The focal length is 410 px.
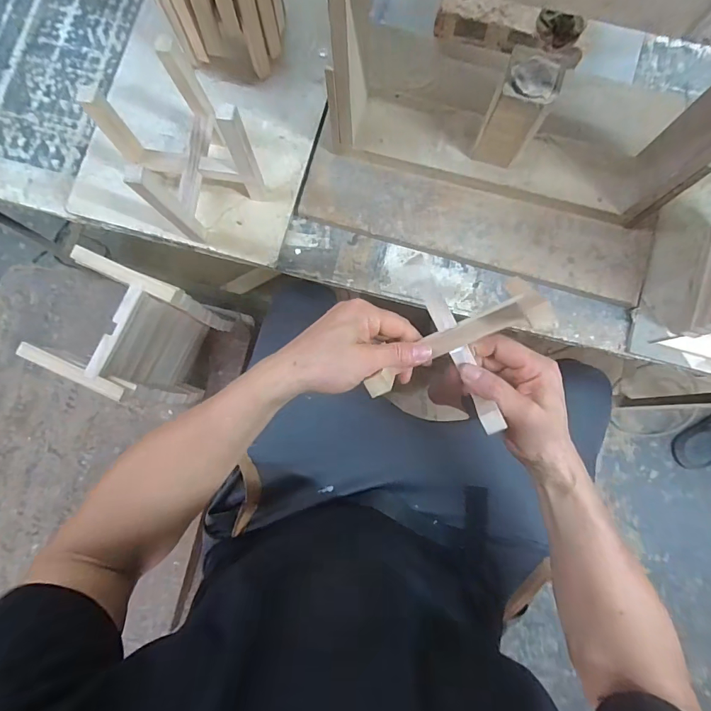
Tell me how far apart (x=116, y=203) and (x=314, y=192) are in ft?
0.863

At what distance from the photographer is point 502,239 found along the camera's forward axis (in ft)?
1.769

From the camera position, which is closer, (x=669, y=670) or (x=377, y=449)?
(x=669, y=670)

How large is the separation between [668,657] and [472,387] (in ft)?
0.892

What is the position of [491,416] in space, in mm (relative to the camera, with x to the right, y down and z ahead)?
(115, 52, 345)

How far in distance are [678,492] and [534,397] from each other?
110.7cm

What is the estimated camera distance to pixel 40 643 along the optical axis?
247 mm

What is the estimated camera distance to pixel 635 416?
1.144m

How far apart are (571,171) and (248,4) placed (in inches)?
17.29

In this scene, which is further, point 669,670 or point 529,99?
point 529,99

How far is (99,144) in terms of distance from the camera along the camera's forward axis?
22.37 inches

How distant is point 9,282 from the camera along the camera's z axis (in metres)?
0.808

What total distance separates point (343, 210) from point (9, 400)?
2.436 ft

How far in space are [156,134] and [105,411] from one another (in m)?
0.500

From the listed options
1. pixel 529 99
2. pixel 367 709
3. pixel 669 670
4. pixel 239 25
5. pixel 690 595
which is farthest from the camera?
pixel 690 595

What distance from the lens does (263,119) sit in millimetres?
571

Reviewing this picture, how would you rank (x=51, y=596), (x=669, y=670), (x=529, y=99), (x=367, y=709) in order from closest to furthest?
(x=367, y=709) → (x=51, y=596) → (x=669, y=670) → (x=529, y=99)

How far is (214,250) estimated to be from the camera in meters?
0.550

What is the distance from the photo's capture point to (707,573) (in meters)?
1.089

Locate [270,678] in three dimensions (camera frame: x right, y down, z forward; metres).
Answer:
(-0.042, 0.160, 0.203)

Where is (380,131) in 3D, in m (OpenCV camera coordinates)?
(0.033, -0.291, 0.532)

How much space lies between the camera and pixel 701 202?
0.551m

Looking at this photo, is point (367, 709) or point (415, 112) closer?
point (367, 709)
